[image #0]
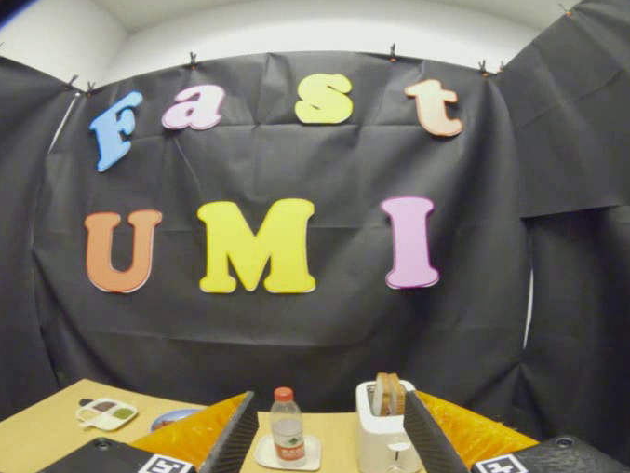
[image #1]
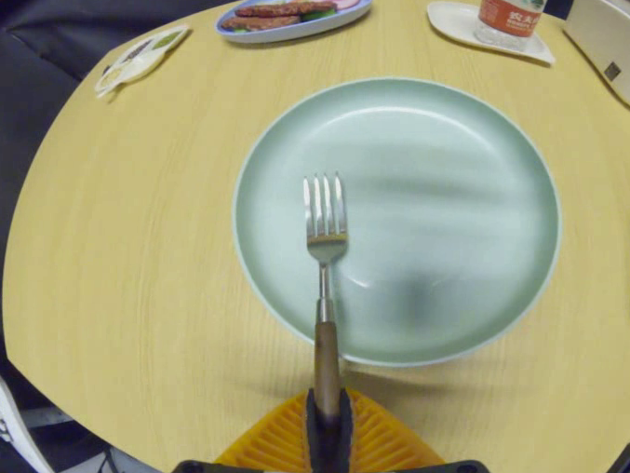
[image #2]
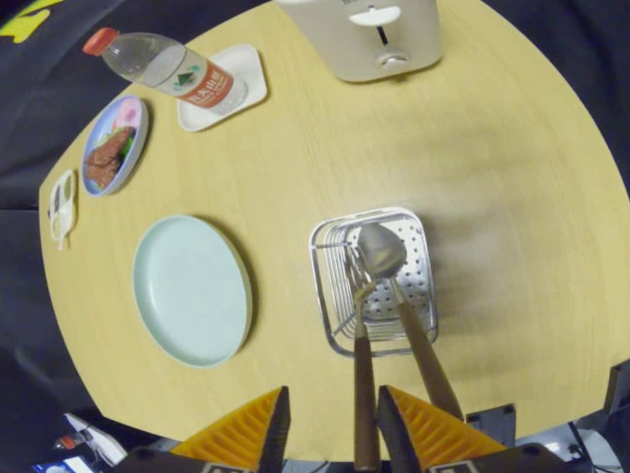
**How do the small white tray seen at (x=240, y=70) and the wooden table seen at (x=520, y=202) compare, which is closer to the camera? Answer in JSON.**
{"result": "wooden table"}

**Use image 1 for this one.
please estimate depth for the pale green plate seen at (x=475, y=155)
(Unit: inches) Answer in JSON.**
{"result_in": 6.8}

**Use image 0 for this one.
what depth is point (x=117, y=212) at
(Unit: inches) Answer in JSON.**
{"result_in": 34.6}

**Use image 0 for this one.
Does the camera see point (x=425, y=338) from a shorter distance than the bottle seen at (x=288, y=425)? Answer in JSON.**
{"result": false}

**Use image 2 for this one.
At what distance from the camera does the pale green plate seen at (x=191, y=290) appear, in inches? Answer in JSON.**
{"result_in": 13.5}

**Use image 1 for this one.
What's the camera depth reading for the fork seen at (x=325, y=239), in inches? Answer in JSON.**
{"result_in": 6.9}

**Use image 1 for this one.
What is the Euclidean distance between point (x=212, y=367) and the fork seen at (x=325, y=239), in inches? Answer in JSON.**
{"result_in": 4.9}

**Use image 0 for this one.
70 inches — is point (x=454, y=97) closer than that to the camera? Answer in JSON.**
{"result": true}

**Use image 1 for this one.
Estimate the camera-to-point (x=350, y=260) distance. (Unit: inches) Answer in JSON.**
{"result_in": 6.8}

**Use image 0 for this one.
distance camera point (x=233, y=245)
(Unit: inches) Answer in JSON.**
{"result_in": 34.5}

